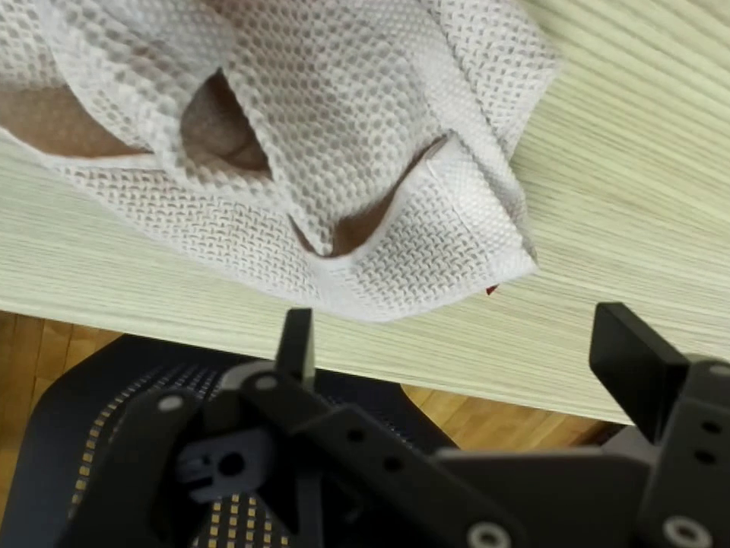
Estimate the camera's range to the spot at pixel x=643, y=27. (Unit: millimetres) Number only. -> 236
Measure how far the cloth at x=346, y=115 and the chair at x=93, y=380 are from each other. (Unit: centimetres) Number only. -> 41.6
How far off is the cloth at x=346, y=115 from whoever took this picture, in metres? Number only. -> 0.205
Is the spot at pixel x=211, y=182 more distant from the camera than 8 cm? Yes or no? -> Yes.
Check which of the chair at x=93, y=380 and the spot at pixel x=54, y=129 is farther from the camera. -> chair at x=93, y=380
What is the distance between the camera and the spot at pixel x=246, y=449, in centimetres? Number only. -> 10.5
